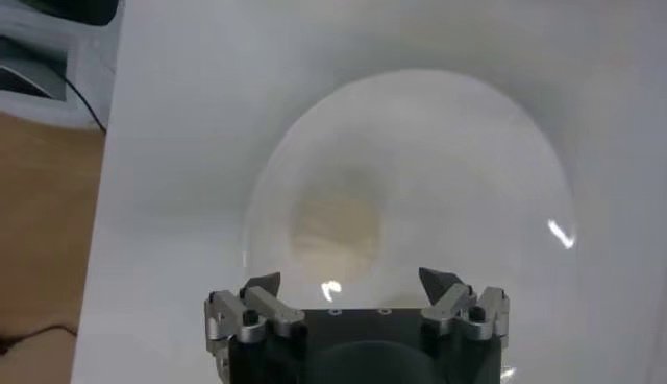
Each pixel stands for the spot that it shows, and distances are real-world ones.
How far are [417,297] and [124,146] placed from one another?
0.291 m

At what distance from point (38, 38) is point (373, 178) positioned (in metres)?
0.826

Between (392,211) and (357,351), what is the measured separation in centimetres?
19.2

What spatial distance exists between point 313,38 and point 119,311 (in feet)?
0.941

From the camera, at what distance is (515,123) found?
1.013ft

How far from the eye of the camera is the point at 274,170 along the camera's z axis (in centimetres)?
28.3

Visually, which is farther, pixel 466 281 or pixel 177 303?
pixel 466 281

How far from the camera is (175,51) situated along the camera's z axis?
282 mm

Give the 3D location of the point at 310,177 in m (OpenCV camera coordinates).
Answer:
(-0.022, -0.018, 0.296)

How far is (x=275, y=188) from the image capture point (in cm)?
28.6

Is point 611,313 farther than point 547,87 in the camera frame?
Yes

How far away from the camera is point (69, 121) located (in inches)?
29.91

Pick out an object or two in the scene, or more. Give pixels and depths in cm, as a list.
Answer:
- bun [334, 223]: 30.8 cm

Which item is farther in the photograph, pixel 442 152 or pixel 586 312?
pixel 586 312

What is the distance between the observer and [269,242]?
0.294m

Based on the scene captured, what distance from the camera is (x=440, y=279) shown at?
0.645 feet

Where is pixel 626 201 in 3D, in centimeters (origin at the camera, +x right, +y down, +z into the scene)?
(30.9, 0.4, 36.1)

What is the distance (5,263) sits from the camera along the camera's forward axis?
0.926m
